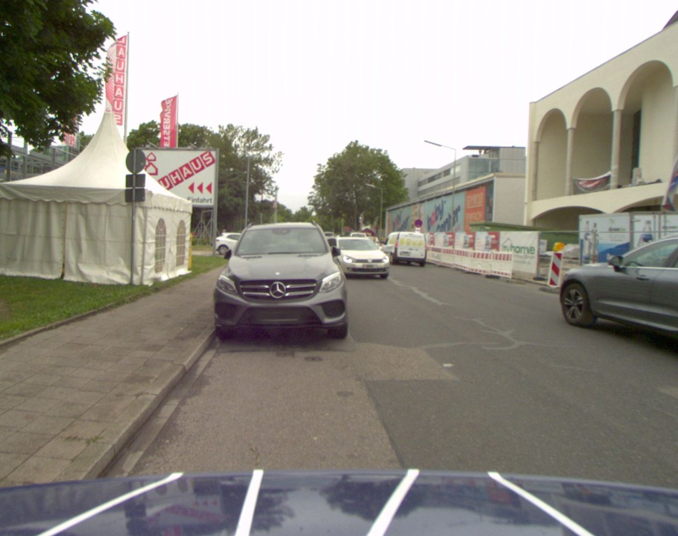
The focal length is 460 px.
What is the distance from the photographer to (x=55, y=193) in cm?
1011

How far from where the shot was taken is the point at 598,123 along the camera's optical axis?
1430 inches

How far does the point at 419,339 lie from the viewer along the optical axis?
7443mm

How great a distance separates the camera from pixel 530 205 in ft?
120

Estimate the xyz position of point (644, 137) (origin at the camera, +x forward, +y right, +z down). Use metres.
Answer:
(29.62, 17.03, -7.60)

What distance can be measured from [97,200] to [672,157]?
2779cm

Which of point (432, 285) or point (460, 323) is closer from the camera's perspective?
point (460, 323)

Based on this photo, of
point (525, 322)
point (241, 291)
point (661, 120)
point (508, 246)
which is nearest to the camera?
point (241, 291)

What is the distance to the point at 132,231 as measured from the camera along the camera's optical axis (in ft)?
32.9

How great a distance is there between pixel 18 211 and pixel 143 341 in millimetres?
6722

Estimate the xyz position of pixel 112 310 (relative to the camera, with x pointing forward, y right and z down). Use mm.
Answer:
(8069, -4307, 799)

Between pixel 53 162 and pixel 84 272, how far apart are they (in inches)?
266

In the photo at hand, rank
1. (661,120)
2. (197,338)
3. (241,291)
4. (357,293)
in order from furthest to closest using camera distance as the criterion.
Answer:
(661,120) > (357,293) > (197,338) > (241,291)

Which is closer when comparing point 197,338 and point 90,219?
point 197,338

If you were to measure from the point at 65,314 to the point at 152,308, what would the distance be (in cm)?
199

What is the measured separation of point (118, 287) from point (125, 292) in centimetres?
43

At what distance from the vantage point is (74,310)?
7447 millimetres

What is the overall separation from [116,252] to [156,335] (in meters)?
4.63

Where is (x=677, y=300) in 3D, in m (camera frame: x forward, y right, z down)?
(6.57, 4.05, 0.37)

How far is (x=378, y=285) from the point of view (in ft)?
48.2

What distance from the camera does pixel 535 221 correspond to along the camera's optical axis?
119ft

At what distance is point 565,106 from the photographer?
1280 inches

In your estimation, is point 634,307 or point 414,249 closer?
point 634,307
